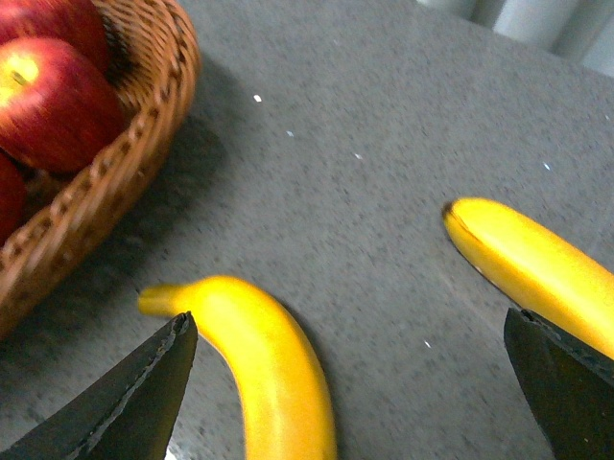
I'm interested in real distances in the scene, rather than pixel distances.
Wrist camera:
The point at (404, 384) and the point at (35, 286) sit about 183 mm from each other.
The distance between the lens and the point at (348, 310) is 217 mm.
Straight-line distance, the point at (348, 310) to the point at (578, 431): 148 mm.
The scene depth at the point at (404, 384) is 195 mm.
